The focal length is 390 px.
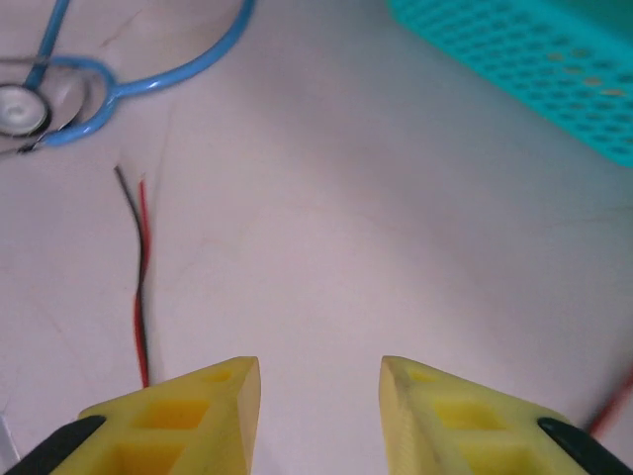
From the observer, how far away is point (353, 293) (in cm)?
22.5

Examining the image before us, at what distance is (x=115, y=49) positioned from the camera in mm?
314

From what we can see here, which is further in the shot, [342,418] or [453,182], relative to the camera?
[453,182]

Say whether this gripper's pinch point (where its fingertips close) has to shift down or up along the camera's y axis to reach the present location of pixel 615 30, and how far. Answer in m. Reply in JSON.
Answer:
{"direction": "up", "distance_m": 0.106}

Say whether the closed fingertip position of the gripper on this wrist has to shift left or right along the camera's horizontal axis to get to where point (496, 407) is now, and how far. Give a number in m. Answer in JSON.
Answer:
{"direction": "right", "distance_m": 0.031}

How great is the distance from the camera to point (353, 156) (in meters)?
0.252

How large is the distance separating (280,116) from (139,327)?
16.6 centimetres

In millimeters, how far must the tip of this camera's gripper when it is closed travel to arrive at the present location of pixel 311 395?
130

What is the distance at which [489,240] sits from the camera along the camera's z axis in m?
0.222

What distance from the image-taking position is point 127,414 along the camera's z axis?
0.066m

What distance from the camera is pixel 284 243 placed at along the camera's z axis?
0.791ft

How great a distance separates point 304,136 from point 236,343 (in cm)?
14.1

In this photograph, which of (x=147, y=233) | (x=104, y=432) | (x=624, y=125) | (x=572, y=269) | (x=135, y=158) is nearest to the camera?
(x=104, y=432)

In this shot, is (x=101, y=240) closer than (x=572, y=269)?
No

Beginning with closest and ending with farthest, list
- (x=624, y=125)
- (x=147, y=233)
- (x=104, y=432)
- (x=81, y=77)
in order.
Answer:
1. (x=104, y=432)
2. (x=624, y=125)
3. (x=147, y=233)
4. (x=81, y=77)

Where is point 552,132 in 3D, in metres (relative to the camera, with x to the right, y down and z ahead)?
(0.146, -0.065, 0.236)

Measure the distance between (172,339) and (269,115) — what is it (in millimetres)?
161

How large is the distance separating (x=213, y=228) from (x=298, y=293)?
7.2cm

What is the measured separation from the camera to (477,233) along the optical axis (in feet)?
0.737

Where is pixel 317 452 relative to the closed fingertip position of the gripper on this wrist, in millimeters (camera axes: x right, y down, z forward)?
(0, 79, 109)

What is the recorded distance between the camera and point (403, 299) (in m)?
0.220

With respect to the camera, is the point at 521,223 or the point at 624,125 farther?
the point at 521,223

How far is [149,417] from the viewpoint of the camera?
0.069 m

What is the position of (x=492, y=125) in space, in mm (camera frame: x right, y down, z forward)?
(112, -71, 244)

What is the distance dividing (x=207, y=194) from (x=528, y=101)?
20.8 cm

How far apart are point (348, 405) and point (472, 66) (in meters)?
0.219

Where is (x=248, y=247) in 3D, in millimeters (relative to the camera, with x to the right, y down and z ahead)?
(-41, 6, 244)
